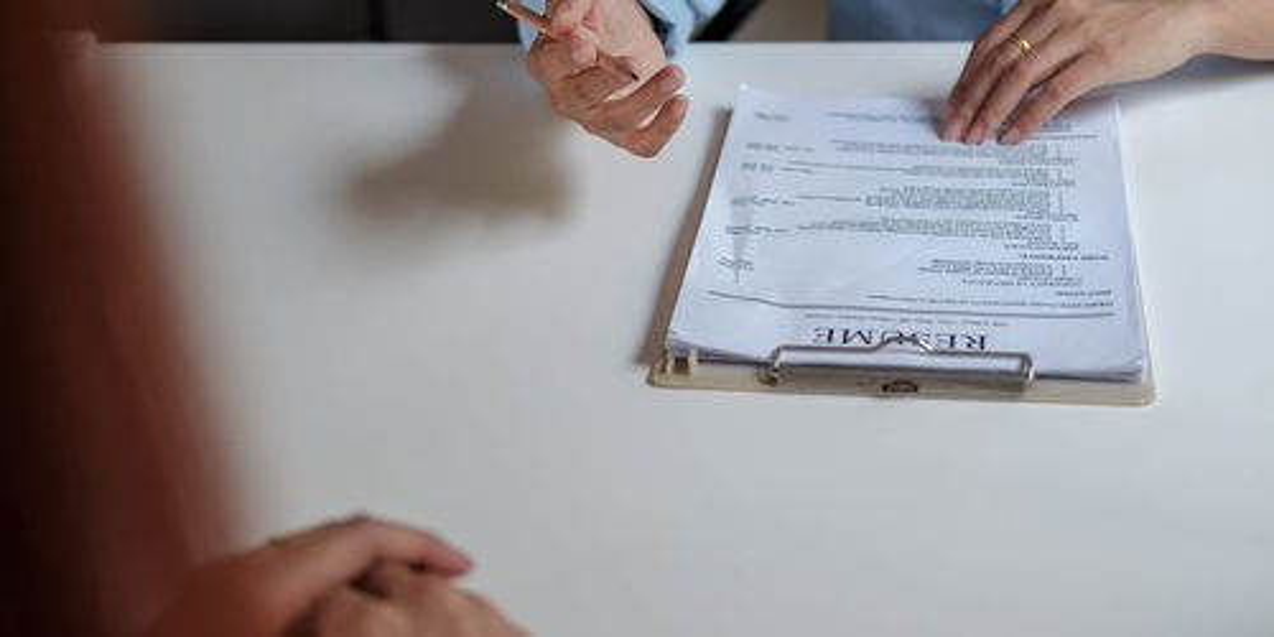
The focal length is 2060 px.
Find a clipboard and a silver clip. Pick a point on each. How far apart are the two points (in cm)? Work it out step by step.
Clipboard: at (895, 375), depth ≈ 92.0 cm
Silver clip: at (903, 368), depth ≈ 92.4 cm
Gap across the image ≈ 0.5 cm
Depth gap = 92.4 − 92.0 = 0.4 cm
Distance = √(gap across the image² + depth gap²) = √(0.5² + 0.4²) = 0.6 cm
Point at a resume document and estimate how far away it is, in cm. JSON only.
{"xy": [913, 240], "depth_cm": 100.5}
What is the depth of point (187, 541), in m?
0.51
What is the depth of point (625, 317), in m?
0.98
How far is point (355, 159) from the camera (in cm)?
111.2
